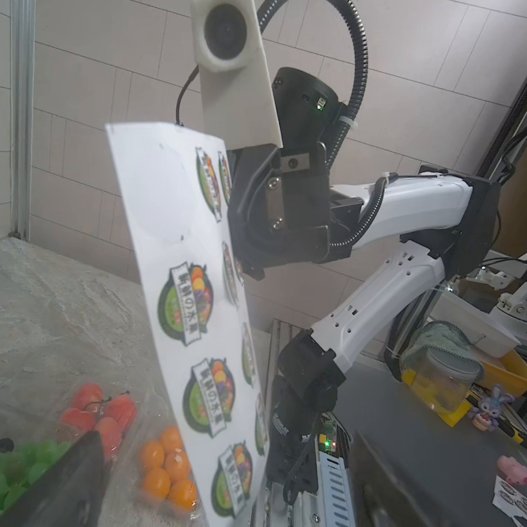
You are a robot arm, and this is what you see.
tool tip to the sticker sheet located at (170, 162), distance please 0.080 metres
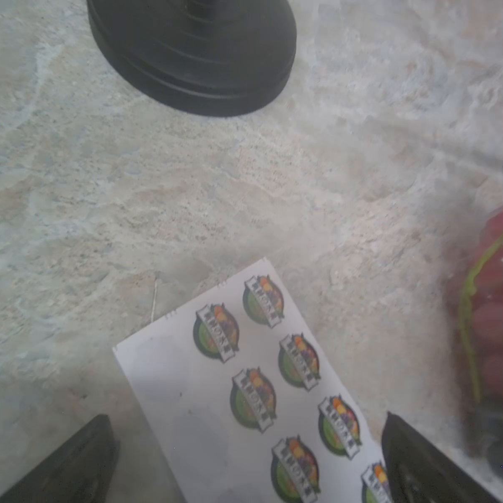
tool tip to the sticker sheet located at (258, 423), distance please 0.016 metres
